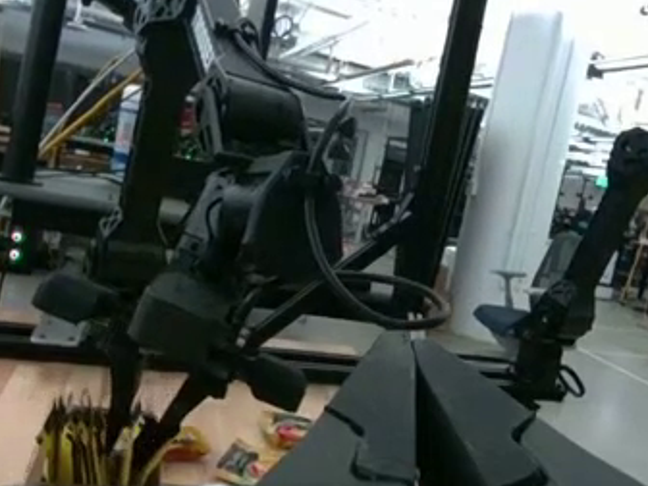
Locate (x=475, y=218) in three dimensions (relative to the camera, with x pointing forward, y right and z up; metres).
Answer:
(3.515, 0.863, 0.136)

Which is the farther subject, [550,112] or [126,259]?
[550,112]

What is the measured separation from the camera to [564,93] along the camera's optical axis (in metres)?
3.386

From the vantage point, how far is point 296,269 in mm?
366

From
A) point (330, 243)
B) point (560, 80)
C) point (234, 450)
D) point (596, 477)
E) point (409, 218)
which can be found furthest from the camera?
point (560, 80)

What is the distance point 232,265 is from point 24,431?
27.2 centimetres

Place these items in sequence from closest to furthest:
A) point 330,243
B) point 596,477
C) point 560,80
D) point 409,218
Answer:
1. point 596,477
2. point 330,243
3. point 409,218
4. point 560,80

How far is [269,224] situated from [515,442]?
301 mm

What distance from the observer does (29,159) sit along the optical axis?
0.992m

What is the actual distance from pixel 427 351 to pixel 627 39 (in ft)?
16.359

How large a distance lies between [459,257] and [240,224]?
10.770ft

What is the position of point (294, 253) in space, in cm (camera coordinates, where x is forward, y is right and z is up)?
(36.6, -1.7, -0.6)

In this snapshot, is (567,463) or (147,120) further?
(147,120)

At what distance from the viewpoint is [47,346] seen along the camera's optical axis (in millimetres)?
688

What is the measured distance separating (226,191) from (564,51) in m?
3.393

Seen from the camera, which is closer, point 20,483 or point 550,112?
point 20,483

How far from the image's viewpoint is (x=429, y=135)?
2.520 ft

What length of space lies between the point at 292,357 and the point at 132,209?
0.281 m

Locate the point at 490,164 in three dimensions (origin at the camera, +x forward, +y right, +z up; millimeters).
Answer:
(3471, 940, 438)

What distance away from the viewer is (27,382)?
627 millimetres

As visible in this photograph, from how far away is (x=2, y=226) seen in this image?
101.0cm

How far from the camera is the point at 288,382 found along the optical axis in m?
0.430

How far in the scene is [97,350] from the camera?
0.703 metres
